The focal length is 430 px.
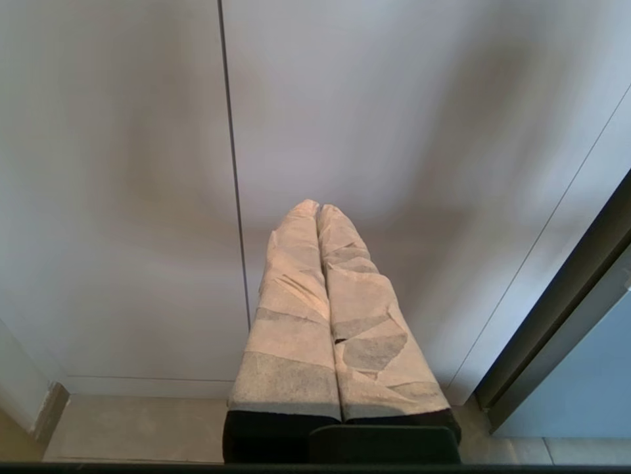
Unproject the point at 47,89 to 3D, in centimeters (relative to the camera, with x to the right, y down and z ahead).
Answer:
(-29.6, -16.4, 44.8)

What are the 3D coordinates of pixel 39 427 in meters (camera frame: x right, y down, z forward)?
(-0.613, 0.424, 0.887)

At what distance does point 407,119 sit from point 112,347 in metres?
0.711

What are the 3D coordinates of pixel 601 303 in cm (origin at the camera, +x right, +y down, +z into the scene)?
(43.6, 10.3, 69.1)

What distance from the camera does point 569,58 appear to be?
481mm

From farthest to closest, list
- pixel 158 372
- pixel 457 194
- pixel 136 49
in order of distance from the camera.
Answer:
pixel 158 372 > pixel 457 194 > pixel 136 49

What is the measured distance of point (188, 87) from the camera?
465 millimetres

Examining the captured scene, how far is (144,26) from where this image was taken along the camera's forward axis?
415 mm

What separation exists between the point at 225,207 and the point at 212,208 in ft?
0.062

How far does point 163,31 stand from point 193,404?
86.6cm

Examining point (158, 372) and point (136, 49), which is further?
point (158, 372)

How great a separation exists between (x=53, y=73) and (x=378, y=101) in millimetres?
358

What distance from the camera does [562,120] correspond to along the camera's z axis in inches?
21.03

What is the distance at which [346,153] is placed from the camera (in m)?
0.545

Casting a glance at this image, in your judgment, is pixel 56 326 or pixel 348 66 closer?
pixel 348 66

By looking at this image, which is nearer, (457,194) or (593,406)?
(457,194)

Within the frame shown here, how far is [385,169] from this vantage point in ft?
1.864

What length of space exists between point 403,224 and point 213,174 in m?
0.283

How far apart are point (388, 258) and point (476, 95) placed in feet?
0.916

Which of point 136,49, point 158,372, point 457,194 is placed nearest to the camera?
point 136,49

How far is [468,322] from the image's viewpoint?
834mm

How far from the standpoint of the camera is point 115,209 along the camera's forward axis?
0.578 metres

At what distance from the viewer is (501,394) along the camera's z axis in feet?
3.282
